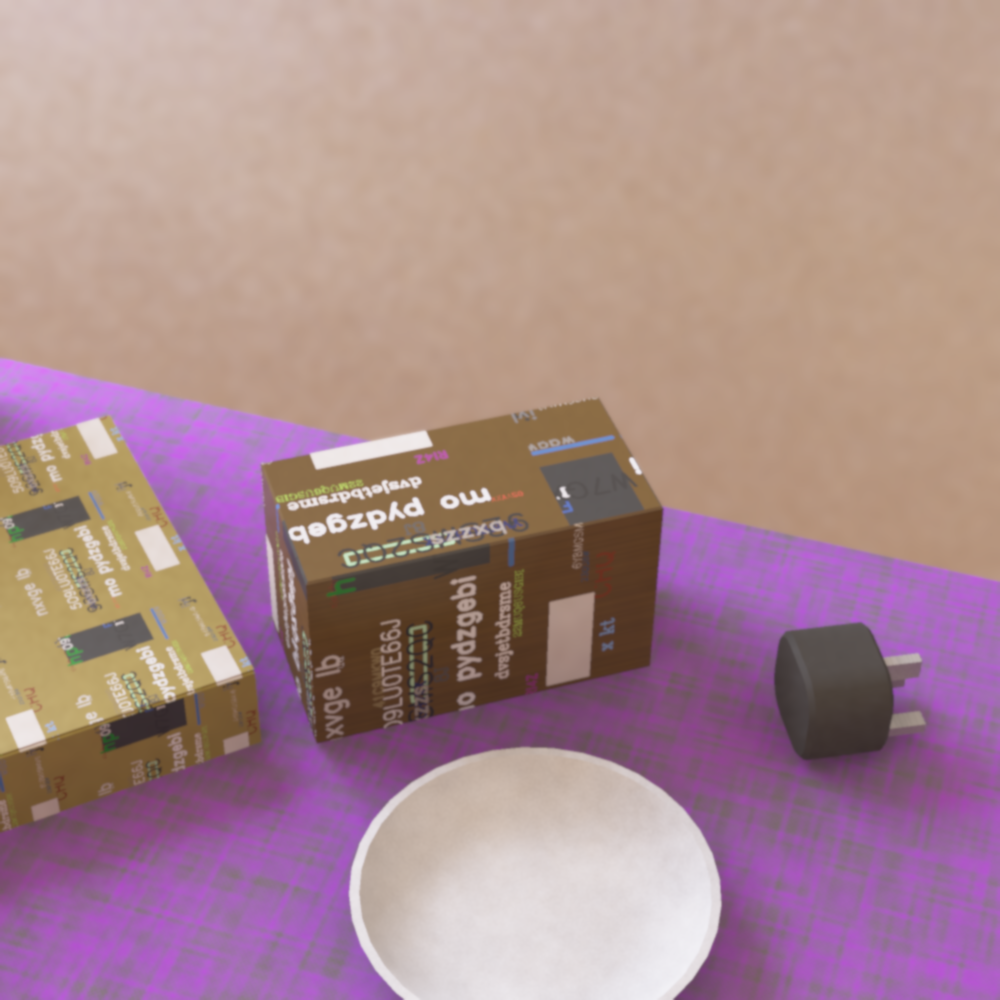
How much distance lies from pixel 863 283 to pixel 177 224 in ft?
1.181

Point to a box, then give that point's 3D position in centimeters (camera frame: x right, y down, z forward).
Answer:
(461,566), at (-1.3, 2.2, 70.3)

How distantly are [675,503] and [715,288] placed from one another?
14.2cm

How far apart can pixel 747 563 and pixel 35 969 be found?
1.013ft

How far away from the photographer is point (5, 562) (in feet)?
2.470

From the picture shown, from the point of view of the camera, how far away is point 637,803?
698mm

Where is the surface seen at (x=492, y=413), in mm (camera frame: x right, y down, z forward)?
(-4, -46, 1114)

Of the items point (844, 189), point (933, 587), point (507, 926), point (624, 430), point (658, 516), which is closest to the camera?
point (507, 926)

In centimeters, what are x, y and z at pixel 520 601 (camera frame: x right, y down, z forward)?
(0.7, 3.5, 72.3)

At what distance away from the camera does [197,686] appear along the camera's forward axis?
709 mm

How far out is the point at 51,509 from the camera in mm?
775

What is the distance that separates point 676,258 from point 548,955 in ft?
1.442

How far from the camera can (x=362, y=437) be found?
1155 millimetres

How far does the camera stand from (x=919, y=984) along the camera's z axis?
0.665 m

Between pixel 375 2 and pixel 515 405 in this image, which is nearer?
pixel 375 2

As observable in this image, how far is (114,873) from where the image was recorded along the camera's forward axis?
2.276 ft

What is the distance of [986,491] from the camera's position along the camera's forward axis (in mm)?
1043

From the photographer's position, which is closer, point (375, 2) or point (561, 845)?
point (561, 845)
